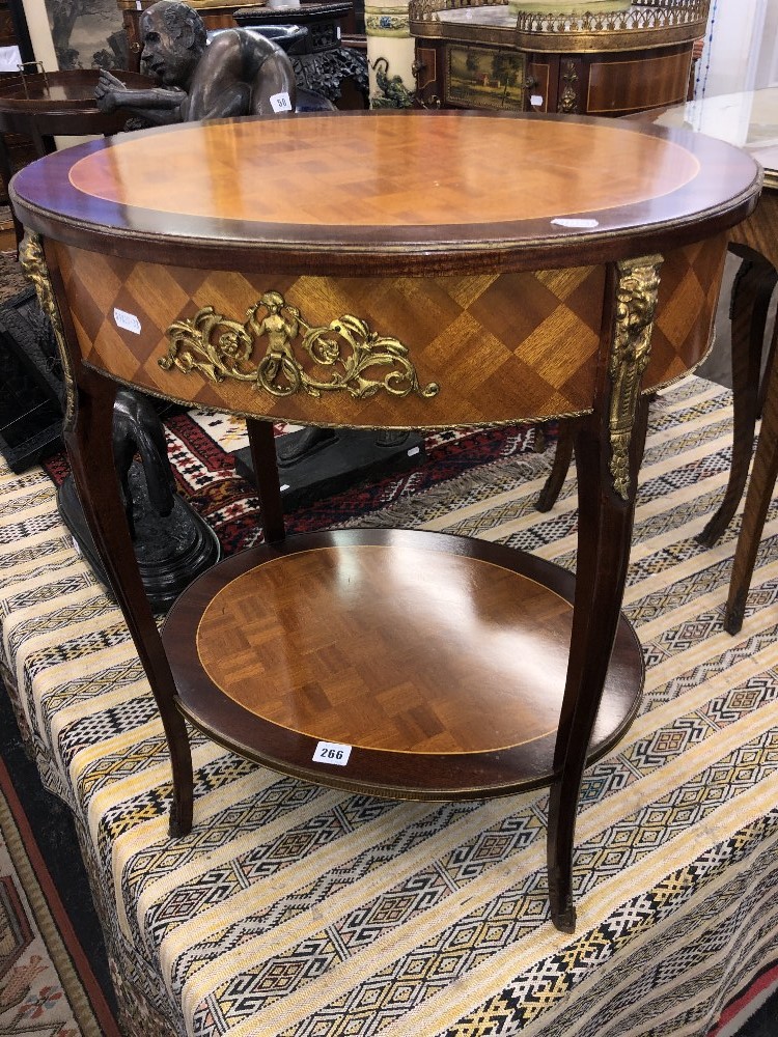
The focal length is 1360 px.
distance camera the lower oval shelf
1302 millimetres
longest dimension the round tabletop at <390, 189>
543 millimetres
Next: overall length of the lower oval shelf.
456 millimetres
